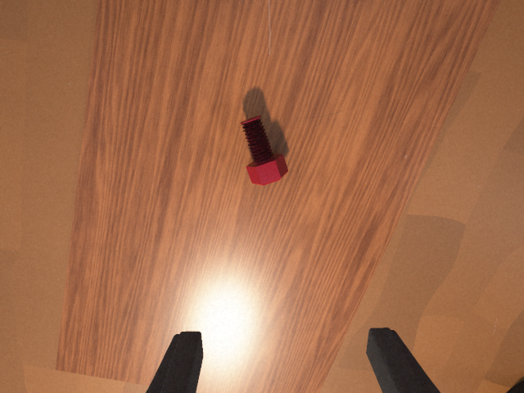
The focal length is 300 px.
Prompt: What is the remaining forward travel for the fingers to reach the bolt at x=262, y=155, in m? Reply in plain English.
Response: The forward distance from the fingertips along the approach axis to the bolt at x=262, y=155 is 0.123 m.

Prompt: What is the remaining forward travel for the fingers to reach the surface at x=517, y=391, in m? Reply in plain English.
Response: The forward distance from the fingertips along the approach axis to the surface at x=517, y=391 is 0.145 m.

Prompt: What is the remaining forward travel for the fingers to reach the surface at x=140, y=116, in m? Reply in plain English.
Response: The forward distance from the fingertips along the approach axis to the surface at x=140, y=116 is 0.140 m.

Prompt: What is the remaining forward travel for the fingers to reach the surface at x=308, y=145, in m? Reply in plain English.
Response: The forward distance from the fingertips along the approach axis to the surface at x=308, y=145 is 0.144 m.

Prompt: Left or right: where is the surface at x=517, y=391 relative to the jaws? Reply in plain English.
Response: The lateral correction needed for the surface at x=517, y=391 is to the right.

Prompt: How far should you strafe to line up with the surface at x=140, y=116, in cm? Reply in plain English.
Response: Compared with the fingertips, the surface at x=140, y=116 sits off to the side by 9.5 cm to the left.

